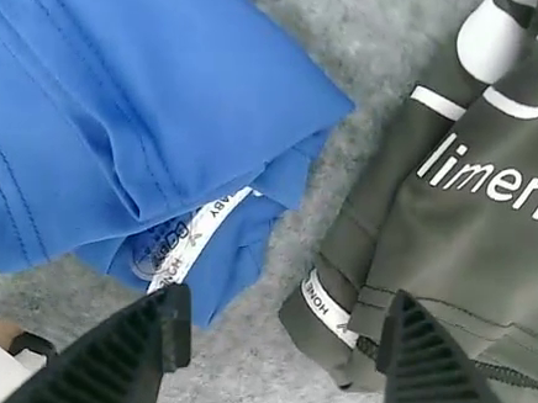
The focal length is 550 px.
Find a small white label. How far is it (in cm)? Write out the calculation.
Location: (335, 317)
Endpoints: (305, 278), (354, 346)
Size in pixels = sqrt((354 - 305)^2 + (346 - 278)^2) = 84 px
Real size ≈ 3.2 cm
Depth = focal length * real size / size in pixels = 550 * 3.2 / 84 = 21.0 cm
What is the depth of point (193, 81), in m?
0.17
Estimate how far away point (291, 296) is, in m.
0.23
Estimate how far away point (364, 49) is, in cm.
20.1
